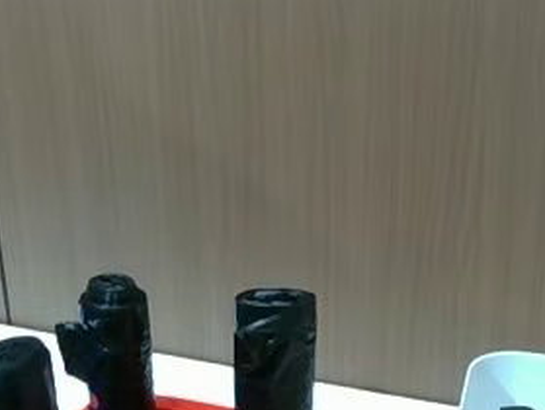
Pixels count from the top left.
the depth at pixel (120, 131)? 65.4 centimetres
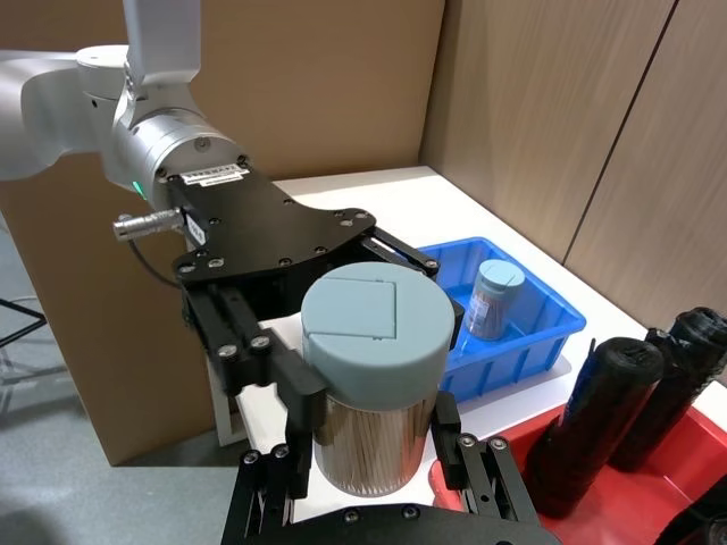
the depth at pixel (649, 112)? 51.2 centimetres
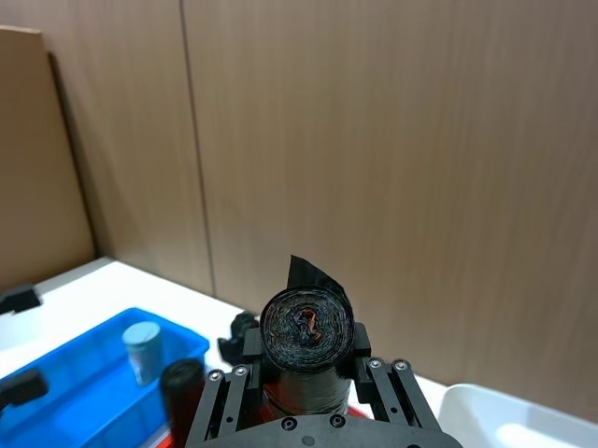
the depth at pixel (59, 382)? 50.3 centimetres
